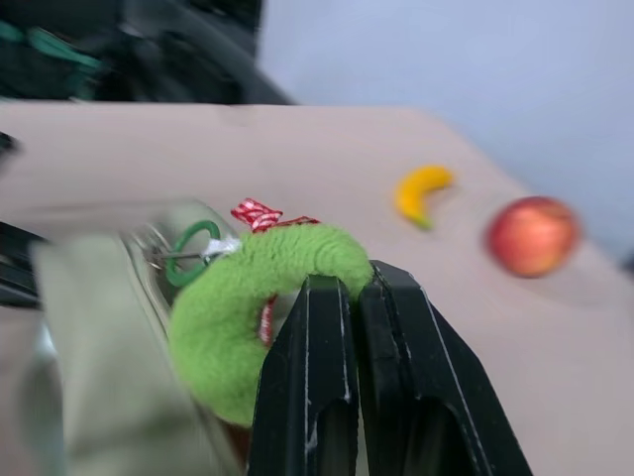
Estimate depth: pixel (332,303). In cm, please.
7.4 centimeters.
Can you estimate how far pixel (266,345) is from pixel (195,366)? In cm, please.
1.9 centimeters.
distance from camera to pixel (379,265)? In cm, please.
9.1 centimeters.
